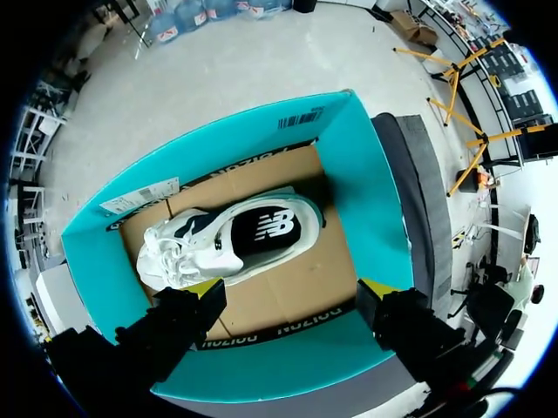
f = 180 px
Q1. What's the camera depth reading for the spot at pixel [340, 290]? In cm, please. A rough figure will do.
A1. 29 cm.

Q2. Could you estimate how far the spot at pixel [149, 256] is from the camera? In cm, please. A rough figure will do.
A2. 17 cm.

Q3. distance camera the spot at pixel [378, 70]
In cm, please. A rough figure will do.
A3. 108 cm.

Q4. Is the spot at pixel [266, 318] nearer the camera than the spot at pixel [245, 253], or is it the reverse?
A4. The spot at pixel [245, 253].

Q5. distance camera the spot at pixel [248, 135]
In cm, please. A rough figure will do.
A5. 15 cm.

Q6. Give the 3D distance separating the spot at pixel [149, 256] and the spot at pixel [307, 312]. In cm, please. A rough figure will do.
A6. 26 cm.

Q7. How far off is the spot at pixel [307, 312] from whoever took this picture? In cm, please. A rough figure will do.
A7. 28 cm.

